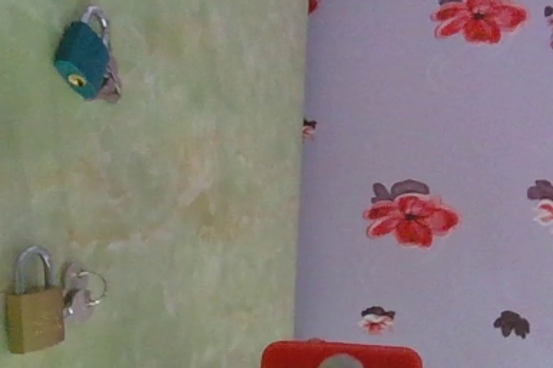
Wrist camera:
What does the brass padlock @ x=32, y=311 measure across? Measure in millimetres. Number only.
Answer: 23
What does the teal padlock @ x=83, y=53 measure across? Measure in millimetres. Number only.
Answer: 23
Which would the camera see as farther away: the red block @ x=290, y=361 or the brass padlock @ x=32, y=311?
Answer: brass padlock
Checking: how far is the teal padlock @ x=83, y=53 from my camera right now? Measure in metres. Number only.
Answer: 0.255
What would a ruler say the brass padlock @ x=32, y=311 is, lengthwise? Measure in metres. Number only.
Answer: 0.043
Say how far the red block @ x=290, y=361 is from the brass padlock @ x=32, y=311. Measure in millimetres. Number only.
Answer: 193
